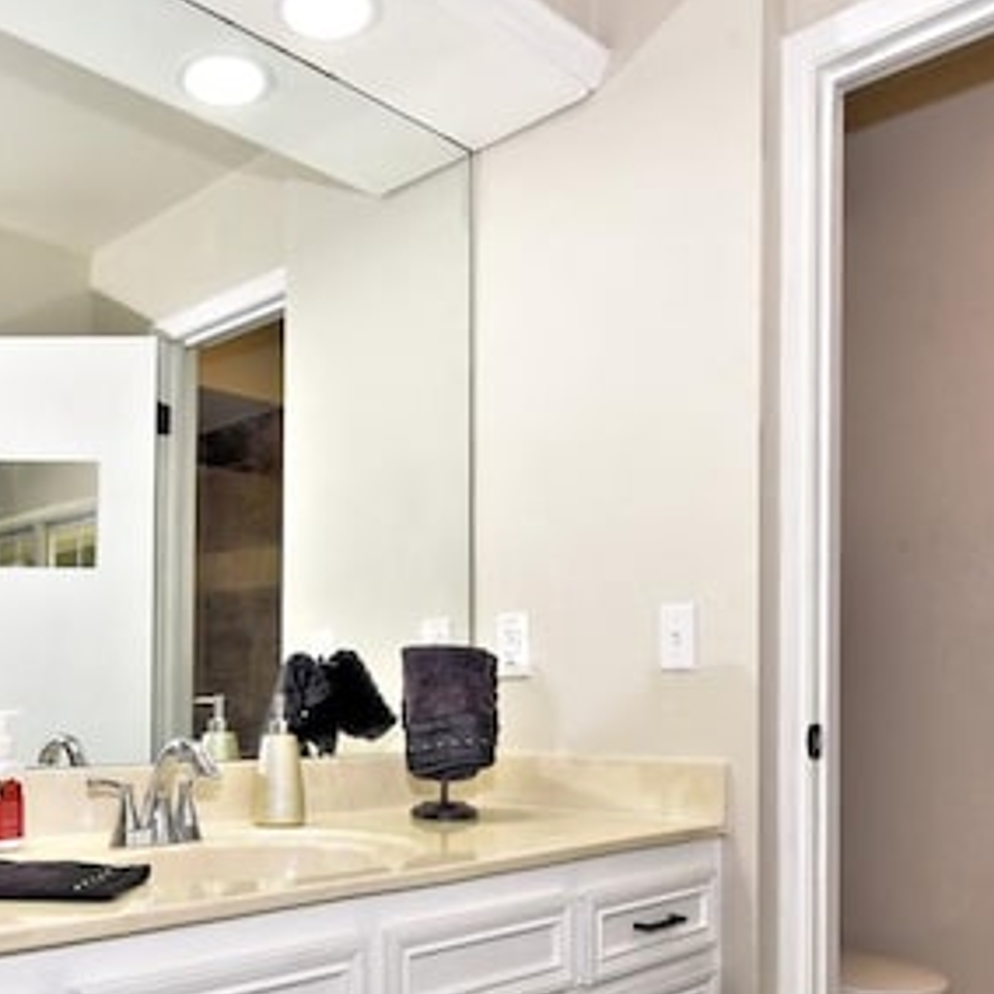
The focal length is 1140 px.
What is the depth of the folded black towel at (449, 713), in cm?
201.8
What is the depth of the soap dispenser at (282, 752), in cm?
194.5
